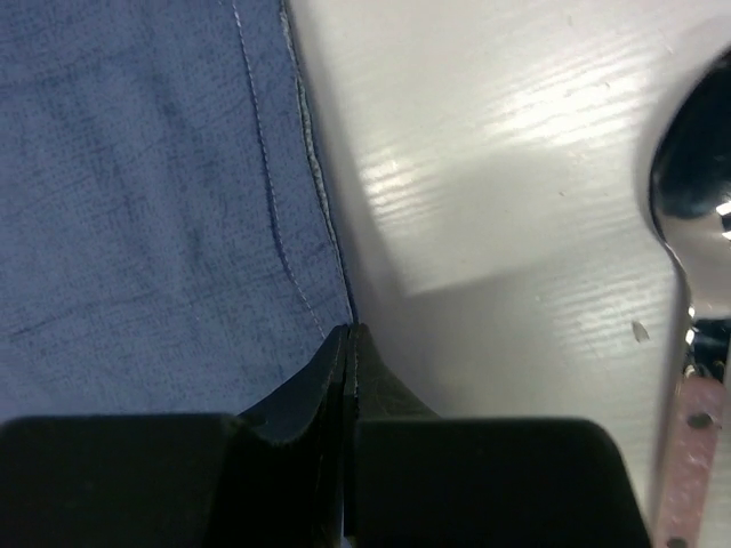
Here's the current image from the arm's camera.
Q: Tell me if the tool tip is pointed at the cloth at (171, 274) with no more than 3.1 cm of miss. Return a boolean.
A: false
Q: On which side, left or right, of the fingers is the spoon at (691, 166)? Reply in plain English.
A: With the gripper as reference, the spoon at (691, 166) sits to the right.
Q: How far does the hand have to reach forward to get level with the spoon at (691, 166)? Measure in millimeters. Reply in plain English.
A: The remaining forward travel before the fingers are even with the spoon at (691, 166) is 15 mm.
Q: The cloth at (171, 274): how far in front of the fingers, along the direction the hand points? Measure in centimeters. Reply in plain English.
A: To be level with the cloth at (171, 274), the gripper must still advance 3.9 cm.
